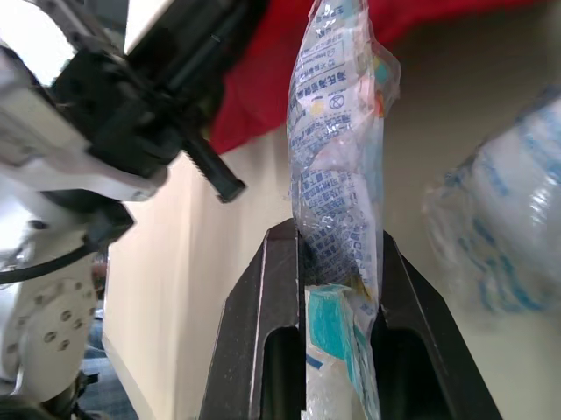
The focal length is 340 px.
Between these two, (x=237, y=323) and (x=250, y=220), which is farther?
(x=250, y=220)

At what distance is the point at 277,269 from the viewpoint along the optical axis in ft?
0.227

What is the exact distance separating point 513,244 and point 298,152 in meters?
0.056

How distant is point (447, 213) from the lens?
98 mm

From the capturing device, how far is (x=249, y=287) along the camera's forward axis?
6.7cm

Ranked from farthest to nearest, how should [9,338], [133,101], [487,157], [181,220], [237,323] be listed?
[181,220]
[9,338]
[133,101]
[487,157]
[237,323]

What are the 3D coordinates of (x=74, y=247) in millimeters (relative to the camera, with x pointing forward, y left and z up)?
(166, 102, -19)

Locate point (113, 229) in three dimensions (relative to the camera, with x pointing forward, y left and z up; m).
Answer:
(0.161, 0.080, -0.010)

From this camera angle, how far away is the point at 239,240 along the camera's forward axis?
196mm

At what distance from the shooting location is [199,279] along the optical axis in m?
0.241

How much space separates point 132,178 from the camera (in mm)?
147

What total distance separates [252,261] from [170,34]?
0.351 feet

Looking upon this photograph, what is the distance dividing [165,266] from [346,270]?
259 millimetres

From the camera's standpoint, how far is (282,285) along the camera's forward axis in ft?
0.214

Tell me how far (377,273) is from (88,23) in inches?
6.10

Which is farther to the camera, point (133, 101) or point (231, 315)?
point (133, 101)

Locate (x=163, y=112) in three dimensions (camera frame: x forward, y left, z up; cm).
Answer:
(14.1, 4.9, 4.0)

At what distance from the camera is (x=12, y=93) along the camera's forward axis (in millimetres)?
102

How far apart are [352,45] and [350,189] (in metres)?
0.030

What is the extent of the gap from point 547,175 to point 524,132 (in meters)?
0.011

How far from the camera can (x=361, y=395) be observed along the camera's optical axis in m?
0.068

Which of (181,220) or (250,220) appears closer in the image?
(250,220)

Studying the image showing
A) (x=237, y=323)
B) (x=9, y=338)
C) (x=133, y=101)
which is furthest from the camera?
(x=9, y=338)
